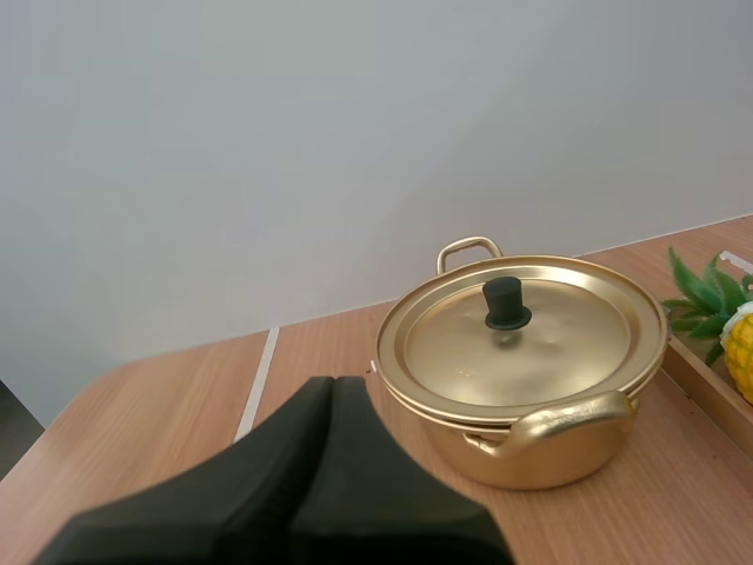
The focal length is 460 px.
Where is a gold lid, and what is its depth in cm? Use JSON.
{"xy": [594, 334], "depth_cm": 25.2}
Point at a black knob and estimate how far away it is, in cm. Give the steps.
Pixel: (502, 293)
Edge pixels: (505, 276), (509, 329)
Span in pixels = sqrt((509 - 505)^2 + (329 - 276)^2) = 53 px
True span ≈ 3.1 cm
Distance from the camera = focal length * true span / span in pixels = 460 * 3.1 / 53 = 26.9 cm
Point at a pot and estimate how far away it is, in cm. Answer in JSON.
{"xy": [521, 358], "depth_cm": 24.7}
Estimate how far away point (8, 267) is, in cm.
46.3
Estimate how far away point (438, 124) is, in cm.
41.5
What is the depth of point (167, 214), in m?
0.444
